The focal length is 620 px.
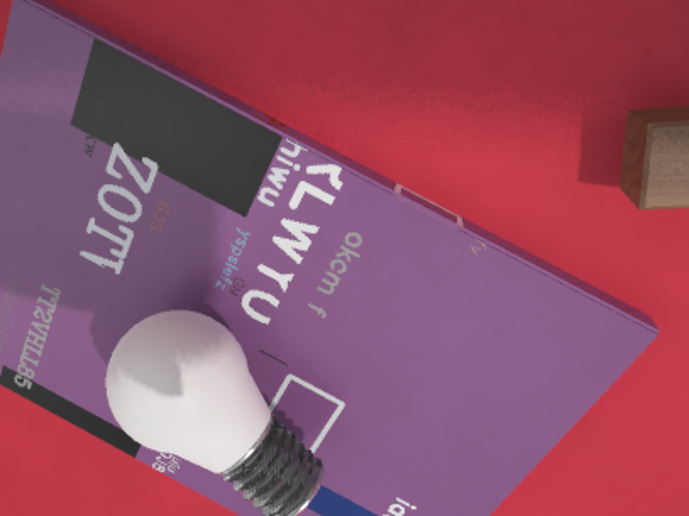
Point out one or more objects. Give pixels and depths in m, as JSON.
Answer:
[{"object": "bulb", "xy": [209, 410], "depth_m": 0.173}, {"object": "block", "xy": [684, 156], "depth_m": 0.157}, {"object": "book", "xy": [300, 274], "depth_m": 0.195}]

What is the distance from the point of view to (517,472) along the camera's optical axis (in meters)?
0.211

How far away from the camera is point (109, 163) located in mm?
190

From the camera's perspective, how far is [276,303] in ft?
0.656

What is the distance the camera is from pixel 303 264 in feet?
0.634

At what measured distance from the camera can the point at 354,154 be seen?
18.8cm

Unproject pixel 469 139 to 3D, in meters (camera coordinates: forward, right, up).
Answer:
(0.183, 0.034, 0.033)

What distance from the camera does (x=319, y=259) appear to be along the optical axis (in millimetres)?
192

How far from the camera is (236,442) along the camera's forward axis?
180mm

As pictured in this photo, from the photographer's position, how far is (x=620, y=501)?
221 millimetres
